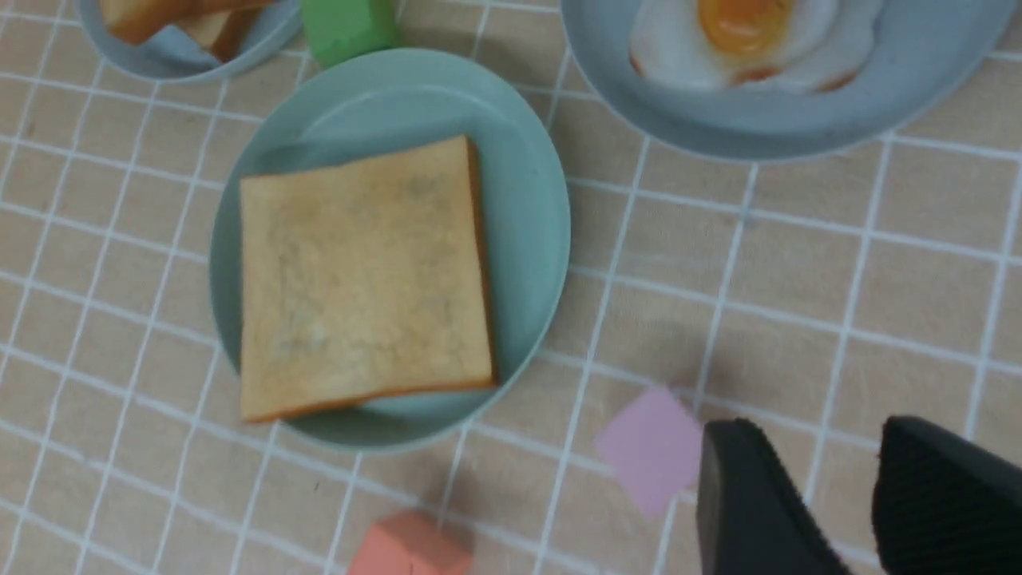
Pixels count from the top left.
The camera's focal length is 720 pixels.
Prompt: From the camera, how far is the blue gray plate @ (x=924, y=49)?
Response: Maybe 29.4 cm.

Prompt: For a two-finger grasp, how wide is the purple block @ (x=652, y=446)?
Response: 3.6 cm

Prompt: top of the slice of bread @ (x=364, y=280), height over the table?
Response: Its top is 3.8 cm up.

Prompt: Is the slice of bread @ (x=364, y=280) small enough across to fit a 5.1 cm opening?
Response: No

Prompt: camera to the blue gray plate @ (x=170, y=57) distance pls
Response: 41.5 cm.

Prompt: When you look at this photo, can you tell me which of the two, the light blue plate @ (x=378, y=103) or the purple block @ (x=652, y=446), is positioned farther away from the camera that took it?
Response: the light blue plate

